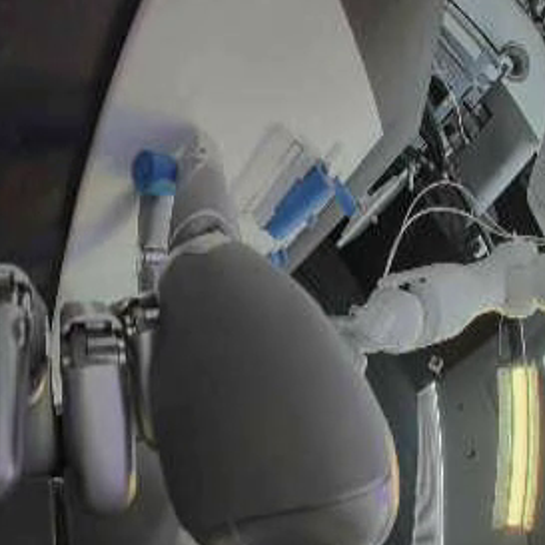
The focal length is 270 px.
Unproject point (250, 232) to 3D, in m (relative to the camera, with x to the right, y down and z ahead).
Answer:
(-0.021, -0.031, 0.260)

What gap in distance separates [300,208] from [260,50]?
0.110 m

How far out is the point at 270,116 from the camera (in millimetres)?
146

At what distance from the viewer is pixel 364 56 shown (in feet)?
0.558

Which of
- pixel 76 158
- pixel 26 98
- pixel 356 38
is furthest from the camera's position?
pixel 356 38

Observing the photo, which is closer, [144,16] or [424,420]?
[144,16]

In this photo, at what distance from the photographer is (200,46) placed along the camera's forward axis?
3.19 inches

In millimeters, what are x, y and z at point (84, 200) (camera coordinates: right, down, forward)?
(-74, -24, 88)

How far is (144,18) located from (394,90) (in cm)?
29.8

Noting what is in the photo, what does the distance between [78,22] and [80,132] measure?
3.3cm

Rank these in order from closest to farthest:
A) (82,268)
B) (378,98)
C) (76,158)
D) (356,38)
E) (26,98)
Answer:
(26,98) → (76,158) → (82,268) → (356,38) → (378,98)

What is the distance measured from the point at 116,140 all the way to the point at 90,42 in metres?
0.032

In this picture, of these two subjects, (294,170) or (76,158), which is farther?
(294,170)

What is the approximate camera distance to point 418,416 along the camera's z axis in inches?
105.46

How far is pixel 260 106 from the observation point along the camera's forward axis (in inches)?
5.21

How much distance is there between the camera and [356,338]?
46.4 cm

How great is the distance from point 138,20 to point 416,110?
0.527 m

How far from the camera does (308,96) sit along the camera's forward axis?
0.518ft

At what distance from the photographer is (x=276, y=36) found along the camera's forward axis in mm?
103

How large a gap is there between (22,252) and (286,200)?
0.572 feet

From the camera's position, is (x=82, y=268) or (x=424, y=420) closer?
(x=82, y=268)

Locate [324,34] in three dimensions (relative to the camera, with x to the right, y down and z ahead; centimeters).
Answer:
(3.3, -10.0, 12.4)

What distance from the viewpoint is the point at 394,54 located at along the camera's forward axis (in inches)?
8.05
